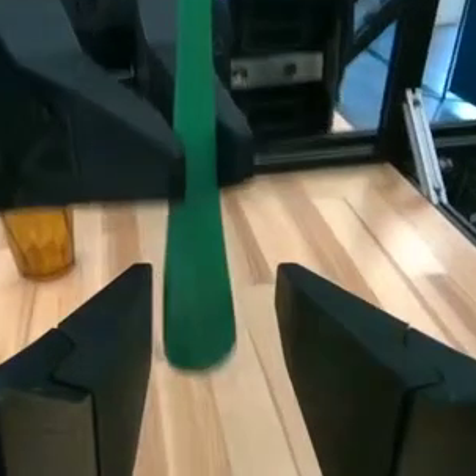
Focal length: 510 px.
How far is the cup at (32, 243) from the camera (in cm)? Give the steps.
Real size ≈ 6.2 cm
Edges: (10, 246), (73, 240)
Apparent size = √((73 − 10)² + (246 − 240)²) = 63 px
Distance = focal length × real size ÷ apparent size = 510 × 6.2 ÷ 63 = 50.2 cm
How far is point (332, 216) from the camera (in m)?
0.613
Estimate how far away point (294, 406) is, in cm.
39.7
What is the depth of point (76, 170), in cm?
11.9
